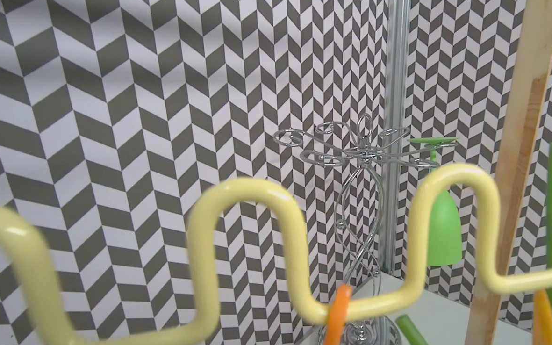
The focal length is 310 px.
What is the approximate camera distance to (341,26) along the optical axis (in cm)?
47.3

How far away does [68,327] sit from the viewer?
0.082 m

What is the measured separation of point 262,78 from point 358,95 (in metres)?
0.207

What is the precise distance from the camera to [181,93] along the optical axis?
34.9cm

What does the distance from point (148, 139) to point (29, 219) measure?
0.105m

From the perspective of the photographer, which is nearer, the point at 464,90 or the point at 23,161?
the point at 23,161

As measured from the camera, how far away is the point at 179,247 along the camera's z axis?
0.381 meters

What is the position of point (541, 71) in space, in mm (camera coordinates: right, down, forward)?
(174, -63, 177)

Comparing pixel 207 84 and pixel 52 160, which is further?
pixel 207 84

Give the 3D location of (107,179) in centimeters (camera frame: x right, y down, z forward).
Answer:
(-14.7, 0.8, 32.4)

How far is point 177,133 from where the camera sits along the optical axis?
355mm

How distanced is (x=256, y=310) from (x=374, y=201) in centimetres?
31.9

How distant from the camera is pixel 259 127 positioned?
16.43 inches

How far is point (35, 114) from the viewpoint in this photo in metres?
0.287

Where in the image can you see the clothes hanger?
(246,191)

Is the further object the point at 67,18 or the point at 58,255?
the point at 58,255

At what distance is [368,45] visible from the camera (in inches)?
20.70

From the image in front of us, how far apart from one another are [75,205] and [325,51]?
347 mm
